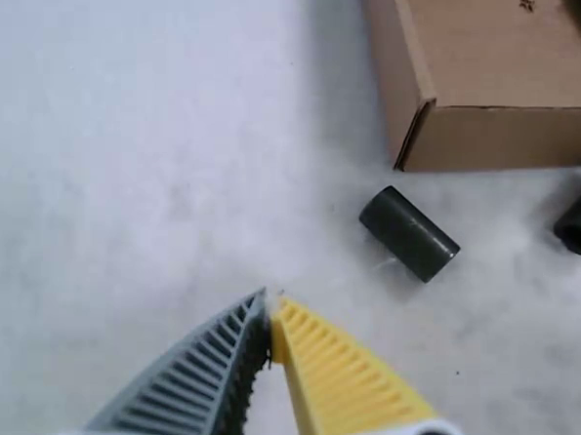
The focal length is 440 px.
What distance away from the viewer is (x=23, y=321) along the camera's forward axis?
6.69 inches

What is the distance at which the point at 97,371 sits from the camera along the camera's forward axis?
0.16 metres

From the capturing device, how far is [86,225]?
0.609 feet

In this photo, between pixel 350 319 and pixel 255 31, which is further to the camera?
pixel 255 31

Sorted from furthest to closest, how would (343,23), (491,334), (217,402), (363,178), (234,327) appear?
(343,23), (363,178), (491,334), (234,327), (217,402)

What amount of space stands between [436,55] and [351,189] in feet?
0.27

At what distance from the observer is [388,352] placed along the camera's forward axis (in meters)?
0.16

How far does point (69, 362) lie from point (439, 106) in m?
0.16

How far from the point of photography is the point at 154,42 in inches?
8.95

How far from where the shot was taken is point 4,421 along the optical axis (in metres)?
0.15

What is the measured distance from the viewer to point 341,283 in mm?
171

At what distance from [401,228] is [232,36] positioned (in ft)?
0.45

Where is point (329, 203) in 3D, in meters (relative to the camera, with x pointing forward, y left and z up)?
(0.185, -0.017, 0.006)

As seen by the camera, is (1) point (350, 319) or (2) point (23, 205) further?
(2) point (23, 205)

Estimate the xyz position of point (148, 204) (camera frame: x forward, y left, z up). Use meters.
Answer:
(0.189, 0.060, 0.006)

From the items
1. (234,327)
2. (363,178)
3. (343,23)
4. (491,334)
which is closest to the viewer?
(234,327)

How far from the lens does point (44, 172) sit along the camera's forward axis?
0.648 feet

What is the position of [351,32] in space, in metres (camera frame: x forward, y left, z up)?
(0.225, -0.031, 0.095)

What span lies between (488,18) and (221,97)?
13.7cm

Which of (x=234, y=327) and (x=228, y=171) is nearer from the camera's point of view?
(x=234, y=327)

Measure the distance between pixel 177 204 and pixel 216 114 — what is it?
0.05m

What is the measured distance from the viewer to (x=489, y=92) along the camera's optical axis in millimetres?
199

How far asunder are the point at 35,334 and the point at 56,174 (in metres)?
0.07
